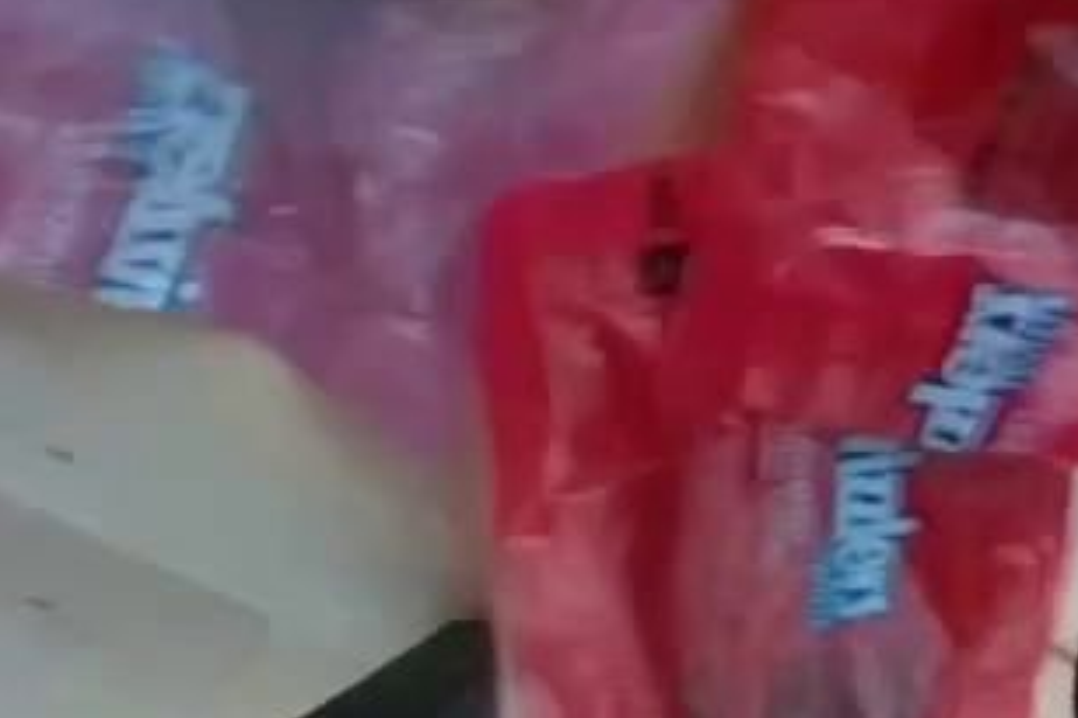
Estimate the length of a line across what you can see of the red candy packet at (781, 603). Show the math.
Actual size ≈ 5.0 cm
Edge pixels: (512, 654), (1065, 550)
Size in the image = √((1065 - 512)² + (654 - 550)²) = 563 px
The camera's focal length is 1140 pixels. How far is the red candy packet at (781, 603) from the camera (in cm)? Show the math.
Depth = focal length · actual size / size in the image = 1140 · 5.0 / 563 = 10.1 cm
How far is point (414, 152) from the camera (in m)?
0.07
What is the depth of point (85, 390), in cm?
9.0
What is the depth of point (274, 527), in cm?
9.9
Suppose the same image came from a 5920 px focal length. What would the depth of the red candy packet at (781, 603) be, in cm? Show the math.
Depth = focal length · actual size / size in the image = 5920 · 5.0 / 563 = 52.6 cm
